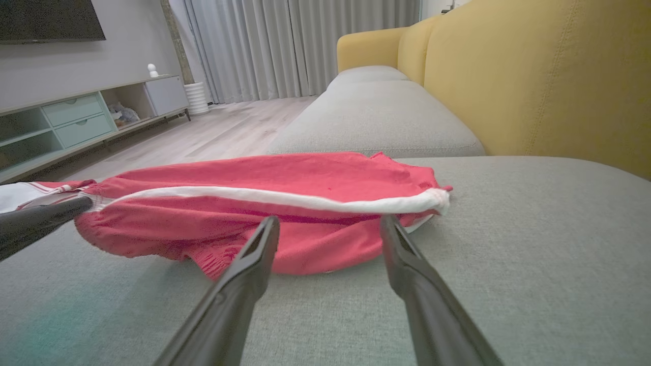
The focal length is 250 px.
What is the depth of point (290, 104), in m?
3.126
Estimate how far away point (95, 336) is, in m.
0.186
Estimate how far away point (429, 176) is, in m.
0.275
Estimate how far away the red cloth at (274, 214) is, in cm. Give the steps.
Physical size ≈ 30.9 cm
Opposite edges: (76, 224), (446, 207)
Size in the image = √((446 − 76)² + (224 − 207)²) = 370 px
Distance from the camera = focal length × physical size ÷ size in the image = 250 × 30.9 ÷ 370 = 20.9 cm
